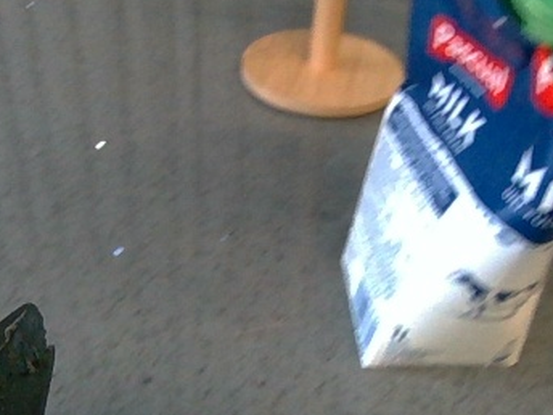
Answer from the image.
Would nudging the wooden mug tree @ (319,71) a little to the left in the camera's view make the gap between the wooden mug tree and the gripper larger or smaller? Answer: smaller
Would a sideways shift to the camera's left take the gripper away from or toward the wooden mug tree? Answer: away from
